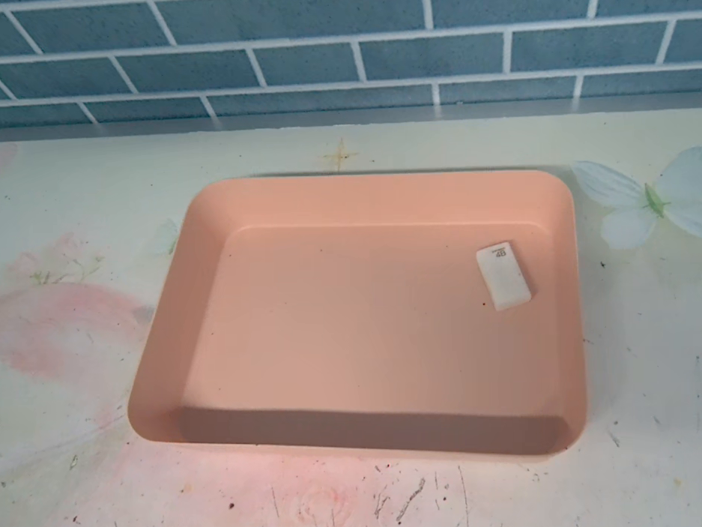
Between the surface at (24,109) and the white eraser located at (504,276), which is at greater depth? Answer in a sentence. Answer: Of the surface at (24,109) and the white eraser located at (504,276), the one with the larger depth is the surface at (24,109).
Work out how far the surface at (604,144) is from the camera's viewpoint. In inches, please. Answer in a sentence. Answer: The estimated depth of the surface at (604,144) from the camera is 16.1 inches.
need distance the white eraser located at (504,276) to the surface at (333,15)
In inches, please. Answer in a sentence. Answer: A string stretched from the white eraser located at (504,276) to the surface at (333,15) would measure 10.1 inches.
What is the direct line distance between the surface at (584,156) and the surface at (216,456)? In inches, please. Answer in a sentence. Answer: The straight-line distance between the surface at (584,156) and the surface at (216,456) is 13.9 inches.
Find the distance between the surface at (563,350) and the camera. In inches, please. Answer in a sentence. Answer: Judging by eye, the surface at (563,350) is 12.3 inches from the camera.
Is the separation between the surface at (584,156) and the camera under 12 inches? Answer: no
